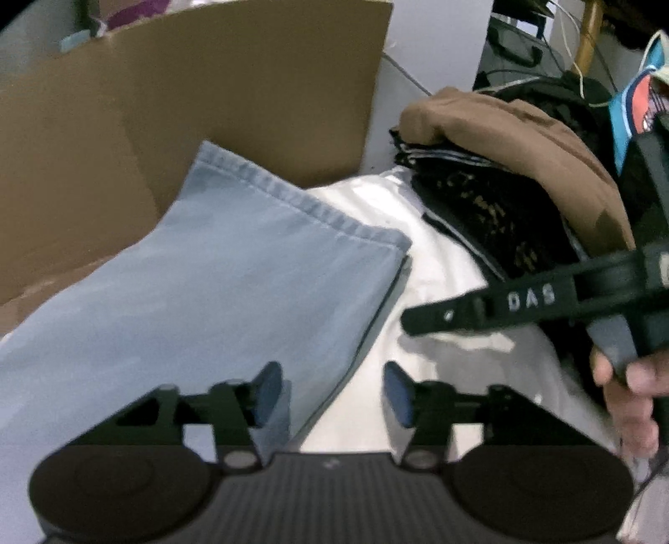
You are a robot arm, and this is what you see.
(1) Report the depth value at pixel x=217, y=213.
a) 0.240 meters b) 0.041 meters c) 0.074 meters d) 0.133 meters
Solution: a
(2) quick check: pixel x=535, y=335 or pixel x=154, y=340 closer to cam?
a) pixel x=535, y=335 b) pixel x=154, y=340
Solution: b
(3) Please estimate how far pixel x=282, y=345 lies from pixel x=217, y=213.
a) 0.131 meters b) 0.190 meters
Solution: a
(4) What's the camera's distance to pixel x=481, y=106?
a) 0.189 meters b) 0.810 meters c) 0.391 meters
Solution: a
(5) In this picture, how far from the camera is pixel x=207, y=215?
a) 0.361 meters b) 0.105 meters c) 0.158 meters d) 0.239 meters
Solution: d
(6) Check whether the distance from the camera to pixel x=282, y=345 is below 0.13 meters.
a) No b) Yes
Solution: a
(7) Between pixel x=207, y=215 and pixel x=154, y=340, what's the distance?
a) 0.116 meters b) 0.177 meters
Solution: a
